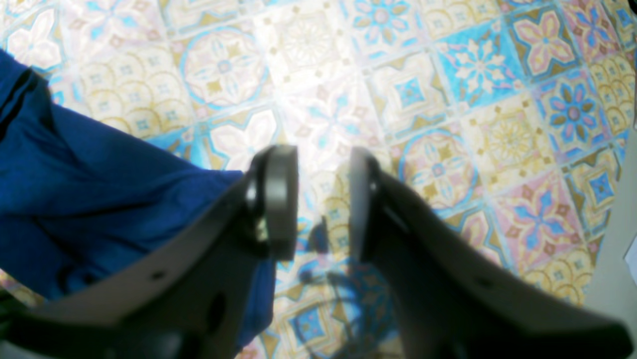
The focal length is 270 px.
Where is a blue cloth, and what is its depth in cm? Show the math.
Pixel: (102, 196)
Edges: (32, 288), (113, 128)
Span in the image = sqrt((113 - 32)**2 + (288 - 128)**2) = 179 px
True span ~ 15.6 cm
Distance from the camera = focal length * true span / span in the image = 270 * 15.6 / 179 = 23.5 cm
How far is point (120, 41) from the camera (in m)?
0.27
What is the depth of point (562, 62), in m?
0.33
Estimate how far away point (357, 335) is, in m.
0.27
